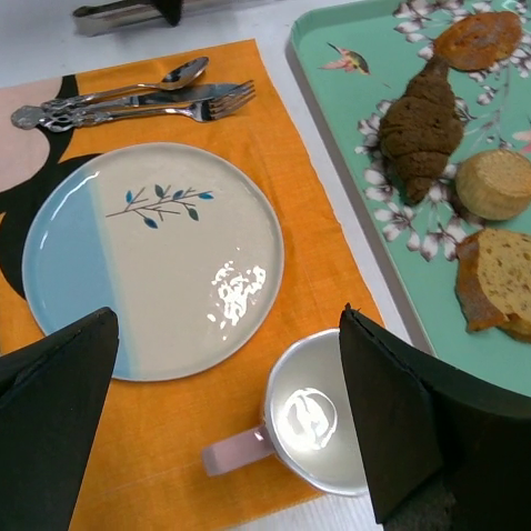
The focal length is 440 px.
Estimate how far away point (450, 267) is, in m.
0.37
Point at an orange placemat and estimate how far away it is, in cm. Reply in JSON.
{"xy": [308, 266], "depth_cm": 36.0}
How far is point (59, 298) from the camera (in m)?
0.34
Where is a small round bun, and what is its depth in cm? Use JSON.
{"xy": [497, 182], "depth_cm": 35.7}
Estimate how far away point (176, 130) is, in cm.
41.0
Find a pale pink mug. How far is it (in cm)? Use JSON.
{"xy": [319, 424], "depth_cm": 30.8}
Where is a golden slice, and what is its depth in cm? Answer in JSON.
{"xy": [530, 284], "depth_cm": 34.0}
